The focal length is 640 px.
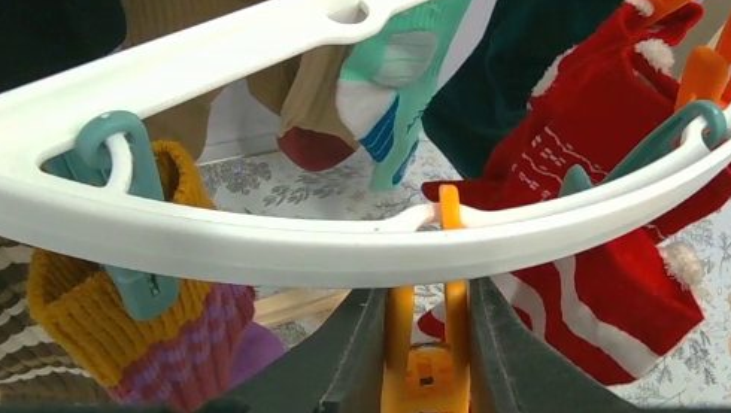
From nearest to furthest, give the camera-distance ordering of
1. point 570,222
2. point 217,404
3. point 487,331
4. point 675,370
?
point 217,404
point 487,331
point 570,222
point 675,370

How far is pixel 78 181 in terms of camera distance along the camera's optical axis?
12.1 cm

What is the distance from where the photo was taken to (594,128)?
28.1 centimetres

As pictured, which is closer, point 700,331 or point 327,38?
point 327,38

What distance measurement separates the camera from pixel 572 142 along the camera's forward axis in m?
0.293

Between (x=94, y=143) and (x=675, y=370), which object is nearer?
(x=94, y=143)

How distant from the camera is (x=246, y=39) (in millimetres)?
138

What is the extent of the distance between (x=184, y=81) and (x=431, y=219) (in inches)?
2.20

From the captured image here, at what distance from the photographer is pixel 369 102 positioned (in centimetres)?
48.1

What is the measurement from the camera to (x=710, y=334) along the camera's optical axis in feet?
2.061

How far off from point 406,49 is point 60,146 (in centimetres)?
34.6

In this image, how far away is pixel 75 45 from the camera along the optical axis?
36.3 centimetres

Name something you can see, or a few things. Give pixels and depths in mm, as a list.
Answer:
- orange clip (427, 386): 134 mm

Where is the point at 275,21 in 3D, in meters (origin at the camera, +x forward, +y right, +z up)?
(0.143, -0.019, 0.040)

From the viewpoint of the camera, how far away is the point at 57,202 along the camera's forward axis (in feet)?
0.350

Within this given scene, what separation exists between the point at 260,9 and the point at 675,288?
168 millimetres

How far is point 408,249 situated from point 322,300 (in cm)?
46.0

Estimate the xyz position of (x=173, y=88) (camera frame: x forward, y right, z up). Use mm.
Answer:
(129, -37, 23)
